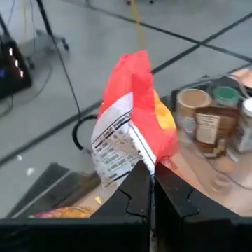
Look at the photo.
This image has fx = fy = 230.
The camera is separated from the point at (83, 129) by 1715 millimeters.
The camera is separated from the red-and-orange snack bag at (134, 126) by 106 millimeters.
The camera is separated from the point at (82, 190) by 418 millimeters.
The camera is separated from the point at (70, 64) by 2574 millimeters.
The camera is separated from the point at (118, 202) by 65 millimeters.
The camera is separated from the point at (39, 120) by 1934 millimeters.
